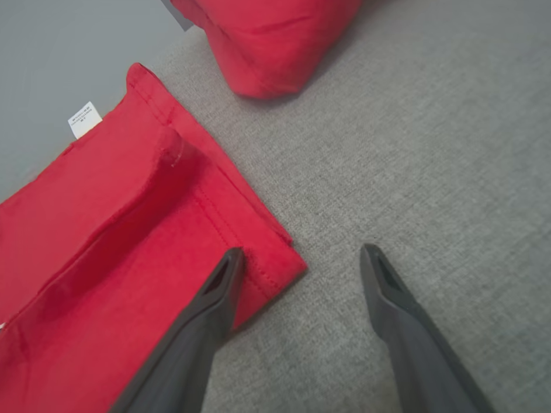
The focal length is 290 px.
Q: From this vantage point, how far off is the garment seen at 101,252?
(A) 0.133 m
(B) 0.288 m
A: A
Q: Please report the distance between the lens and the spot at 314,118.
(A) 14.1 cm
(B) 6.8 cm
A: A
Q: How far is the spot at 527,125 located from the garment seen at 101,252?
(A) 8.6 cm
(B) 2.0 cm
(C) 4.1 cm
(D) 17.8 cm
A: D
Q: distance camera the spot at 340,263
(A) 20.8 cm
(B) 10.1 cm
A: B
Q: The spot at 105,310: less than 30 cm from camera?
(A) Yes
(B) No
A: A
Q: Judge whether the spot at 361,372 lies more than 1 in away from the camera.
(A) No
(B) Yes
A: B
